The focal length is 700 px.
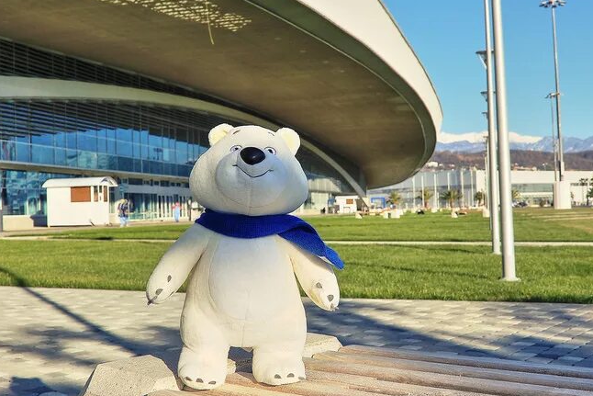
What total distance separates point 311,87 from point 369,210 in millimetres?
33530

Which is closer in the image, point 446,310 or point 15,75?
point 446,310

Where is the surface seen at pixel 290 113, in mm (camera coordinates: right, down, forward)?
(-435, -6148, 51175)

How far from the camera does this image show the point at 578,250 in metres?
16.8

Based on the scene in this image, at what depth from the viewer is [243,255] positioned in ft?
9.09

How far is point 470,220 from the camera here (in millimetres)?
45458

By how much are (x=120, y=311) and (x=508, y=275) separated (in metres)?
6.11

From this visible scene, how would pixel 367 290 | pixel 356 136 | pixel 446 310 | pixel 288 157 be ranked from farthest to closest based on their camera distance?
pixel 356 136, pixel 367 290, pixel 446 310, pixel 288 157

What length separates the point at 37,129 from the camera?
38125mm

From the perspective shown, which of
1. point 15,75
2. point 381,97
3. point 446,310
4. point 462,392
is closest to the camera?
point 462,392

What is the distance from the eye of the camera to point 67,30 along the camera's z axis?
32.1 meters

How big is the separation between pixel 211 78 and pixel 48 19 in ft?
42.5

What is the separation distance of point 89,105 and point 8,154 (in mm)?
5758

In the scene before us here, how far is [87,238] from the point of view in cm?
2749

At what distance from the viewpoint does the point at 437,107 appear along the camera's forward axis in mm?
55433

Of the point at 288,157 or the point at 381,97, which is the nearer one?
the point at 288,157

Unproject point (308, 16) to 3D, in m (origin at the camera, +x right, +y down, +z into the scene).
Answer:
(0.48, -6.99, 27.21)

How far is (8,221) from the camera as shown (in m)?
38.4

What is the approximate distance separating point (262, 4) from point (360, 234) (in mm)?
9585

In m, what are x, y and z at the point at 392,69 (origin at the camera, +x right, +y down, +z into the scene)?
(4.98, -6.67, 36.52)

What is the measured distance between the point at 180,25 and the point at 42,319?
23.9 meters

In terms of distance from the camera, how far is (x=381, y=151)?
242ft

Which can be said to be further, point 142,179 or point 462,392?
point 142,179
